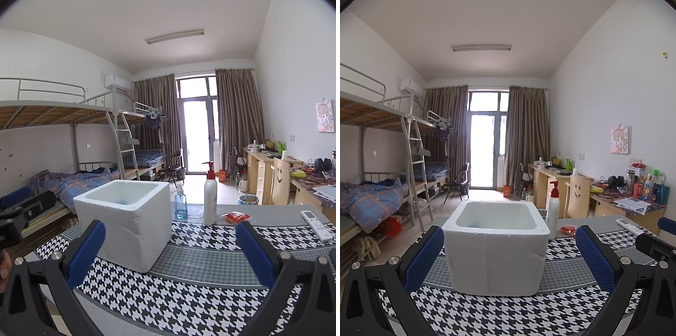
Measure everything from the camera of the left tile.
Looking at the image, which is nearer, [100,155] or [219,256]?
[219,256]

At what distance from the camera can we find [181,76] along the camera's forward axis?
3.761 metres

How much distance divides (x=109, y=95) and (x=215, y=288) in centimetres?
390.2

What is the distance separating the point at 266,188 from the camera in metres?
1.648

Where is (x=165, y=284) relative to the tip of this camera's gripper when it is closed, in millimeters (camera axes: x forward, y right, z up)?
(128, -8, -188)

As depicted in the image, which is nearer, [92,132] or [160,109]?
[92,132]

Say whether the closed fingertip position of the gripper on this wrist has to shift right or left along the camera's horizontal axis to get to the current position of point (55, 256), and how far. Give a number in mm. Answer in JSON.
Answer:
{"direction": "left", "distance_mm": 63}

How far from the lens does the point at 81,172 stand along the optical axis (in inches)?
93.18

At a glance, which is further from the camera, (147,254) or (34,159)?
(34,159)

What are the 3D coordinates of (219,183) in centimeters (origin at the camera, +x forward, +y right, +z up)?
(335.2, 112.6, -32.6)

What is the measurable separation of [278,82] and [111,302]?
3.108 meters

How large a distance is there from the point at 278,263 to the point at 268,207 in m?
0.590

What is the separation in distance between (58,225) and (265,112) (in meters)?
4.309

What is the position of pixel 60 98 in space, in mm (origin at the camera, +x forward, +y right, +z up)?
(2107, -1881, 1231)

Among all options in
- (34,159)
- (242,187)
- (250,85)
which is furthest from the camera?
(250,85)

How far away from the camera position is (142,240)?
274 mm

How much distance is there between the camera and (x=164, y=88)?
3.887 meters

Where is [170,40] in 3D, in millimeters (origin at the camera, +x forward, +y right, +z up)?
(2584, 45, 2745)

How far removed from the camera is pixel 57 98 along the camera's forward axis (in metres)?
2.045

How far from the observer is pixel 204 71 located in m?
3.545

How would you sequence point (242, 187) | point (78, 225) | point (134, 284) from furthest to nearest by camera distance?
point (242, 187)
point (78, 225)
point (134, 284)

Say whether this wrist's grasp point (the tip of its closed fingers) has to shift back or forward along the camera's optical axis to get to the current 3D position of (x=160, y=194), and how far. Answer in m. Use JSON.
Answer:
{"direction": "forward", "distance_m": 0.222}

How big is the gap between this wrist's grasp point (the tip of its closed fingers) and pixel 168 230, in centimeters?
29.5

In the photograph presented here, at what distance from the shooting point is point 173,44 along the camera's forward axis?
2756 millimetres

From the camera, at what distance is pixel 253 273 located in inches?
9.55

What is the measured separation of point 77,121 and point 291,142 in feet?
11.089

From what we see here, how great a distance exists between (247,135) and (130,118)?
2.677 m
